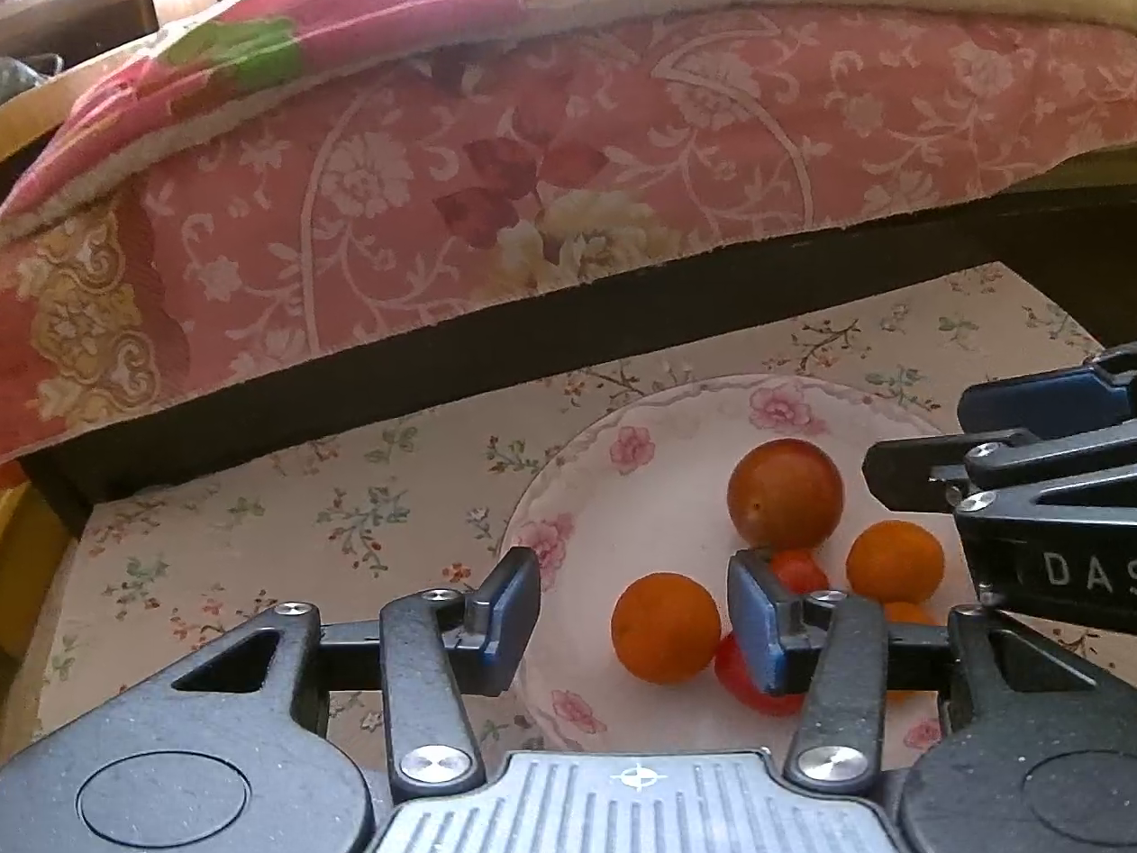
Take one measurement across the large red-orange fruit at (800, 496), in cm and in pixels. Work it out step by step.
True span ≈ 4.2 cm
Edges: (726, 496), (843, 496)
Span in the image = 843 - 726 = 117 px
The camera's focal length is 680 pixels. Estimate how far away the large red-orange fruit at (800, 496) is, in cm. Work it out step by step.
Depth = focal length × true span / span in the image = 680 × 4.2 / 117 = 24.4 cm
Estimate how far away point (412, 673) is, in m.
0.08
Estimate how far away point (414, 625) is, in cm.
9.5
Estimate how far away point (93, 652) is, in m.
0.23
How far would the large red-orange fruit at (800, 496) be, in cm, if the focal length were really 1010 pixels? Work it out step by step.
Depth = focal length × true span / span in the image = 1010 × 4.2 / 117 = 36.3 cm
